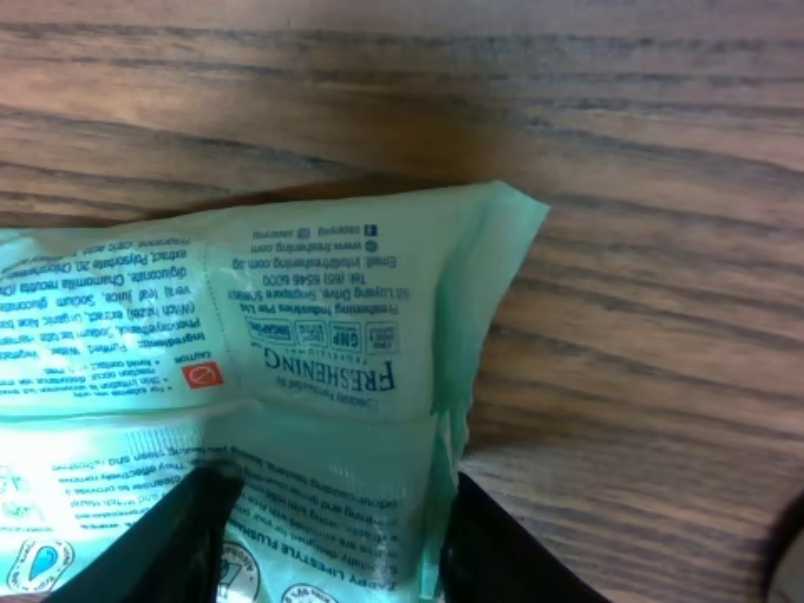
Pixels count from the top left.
In the wrist view, the vertical jog that puts the tool tip in line with the green packet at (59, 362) is 23 millimetres up.
The forward distance from the fingertips along the gripper's pointing direction to the green packet is 6 millimetres.
Relative to my fingers, the green packet is on my left.
